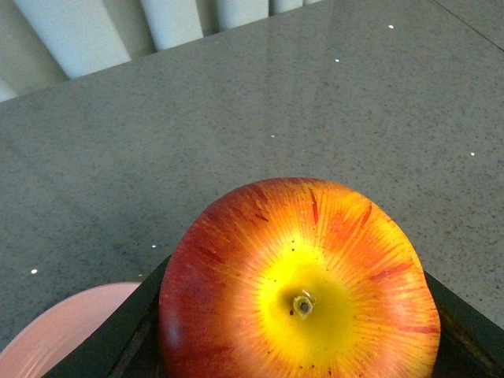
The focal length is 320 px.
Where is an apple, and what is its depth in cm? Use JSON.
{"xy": [300, 283], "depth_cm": 7.0}
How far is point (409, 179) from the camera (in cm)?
33.1
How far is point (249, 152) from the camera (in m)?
0.356
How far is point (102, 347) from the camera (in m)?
0.062
